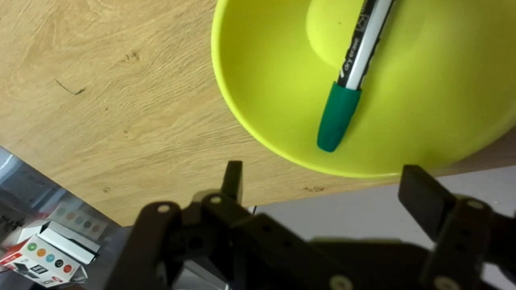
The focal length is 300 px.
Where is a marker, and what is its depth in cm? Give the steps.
Position in the image: (344, 93)
Edges: (341, 68), (363, 76)
Size in the image = √((363 - 341)² + (76 - 68)²) = 23 px
Actual size ≈ 1.5 cm
Depth = focal length × actual size / size in the image = 300 × 1.5 / 23 = 19.6 cm
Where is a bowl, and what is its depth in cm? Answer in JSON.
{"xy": [436, 110], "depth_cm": 18.7}
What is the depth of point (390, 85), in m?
0.214
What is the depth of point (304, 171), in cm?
35.0
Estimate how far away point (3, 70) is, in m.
0.372
